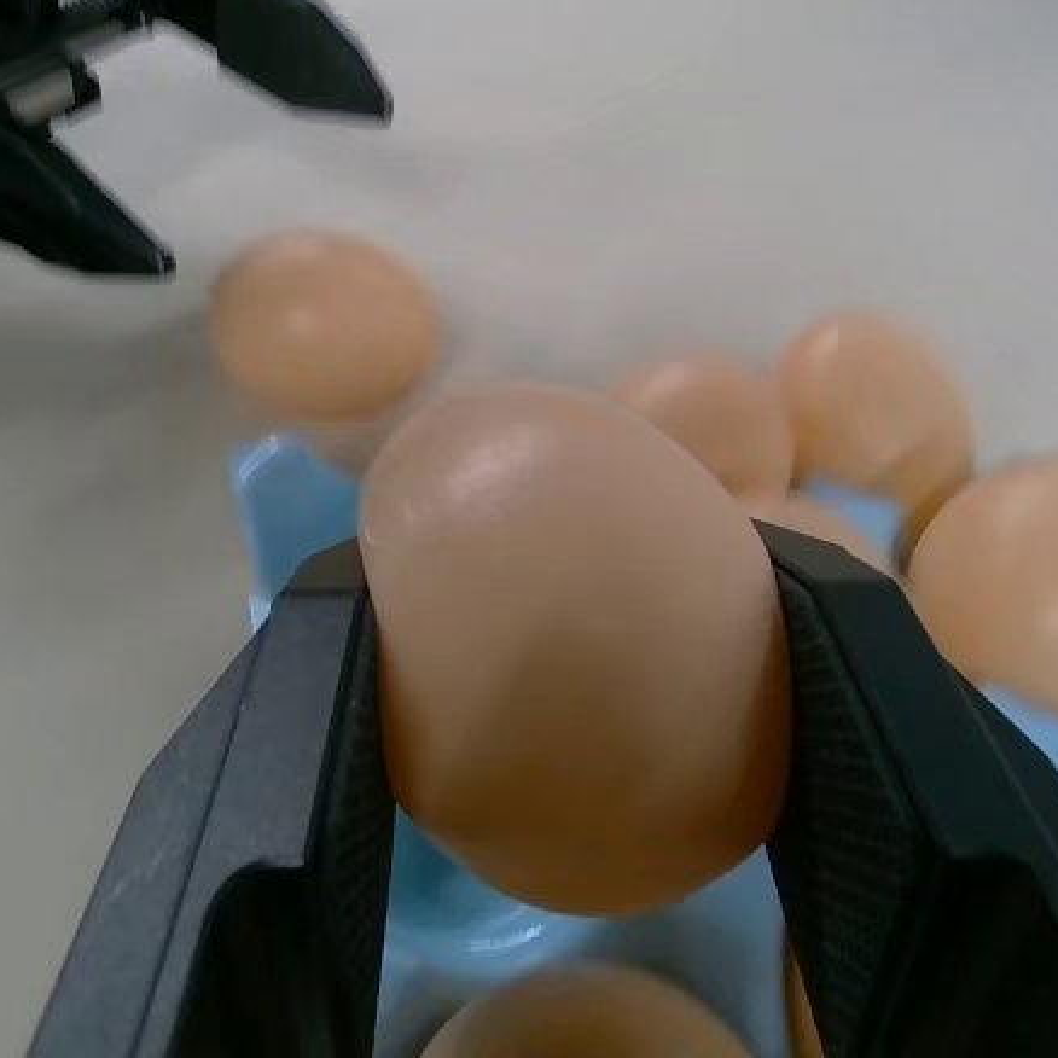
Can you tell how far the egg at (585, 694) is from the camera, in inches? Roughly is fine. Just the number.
3
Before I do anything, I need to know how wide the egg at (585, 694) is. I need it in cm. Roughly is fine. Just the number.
3
